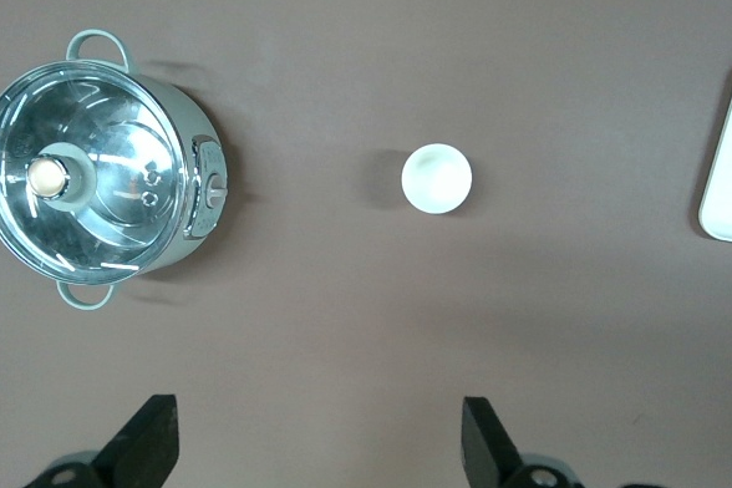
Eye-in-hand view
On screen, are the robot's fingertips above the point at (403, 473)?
Yes.
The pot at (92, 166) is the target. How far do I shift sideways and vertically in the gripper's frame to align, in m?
Left by 0.254 m, up by 0.109 m.
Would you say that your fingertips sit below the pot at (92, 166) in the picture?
Yes.
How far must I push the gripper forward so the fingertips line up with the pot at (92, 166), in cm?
33.8 cm.
